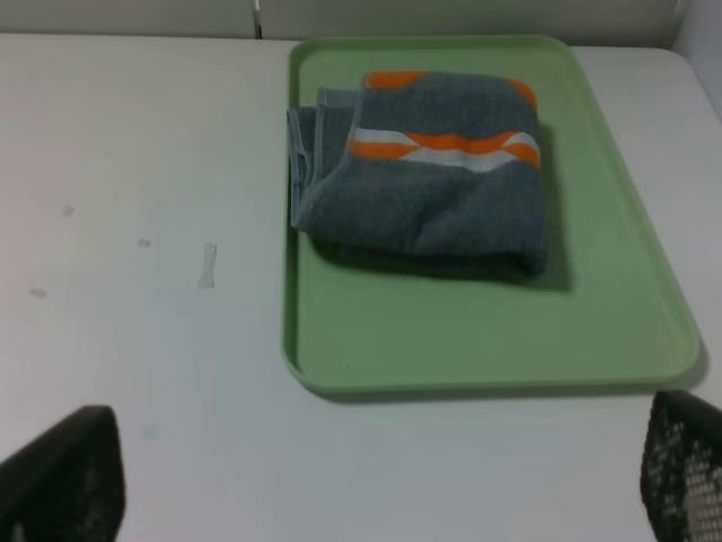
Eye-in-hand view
How far into the scene is the surface at (433, 210), counting from the camera (mm)? A rough figure will do. Depth: 468 mm.
Tell me which of the surface at (86, 439) and the surface at (256, 405) is more distant from the lens. The surface at (256, 405) is farther.
Estimate depth: the surface at (295, 463). Answer in mm. A rough figure will do. 391 mm from the camera.
If I'm looking through this camera, how far away is the surface at (285, 57) (mm)? A rough figure will do. It's 644 mm away.
I'd like the distance from the camera to the surface at (587, 381). Answer in mm. A rough figure will do. Approximately 429 mm.
Less than 700 mm from the camera: is that where the surface at (202, 289) is? yes
